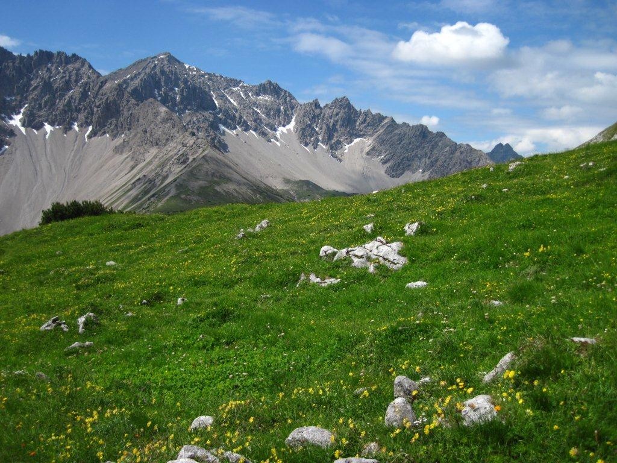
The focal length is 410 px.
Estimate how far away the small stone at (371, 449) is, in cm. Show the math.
Opposite edges: (362, 451), (380, 451)
Actual size ≈ 29.8 cm
Size in the image = 380 - 362 = 18 px
Distance = focal length * actual size / size in the image = 410 * 29.8 / 18 = 678.8 cm
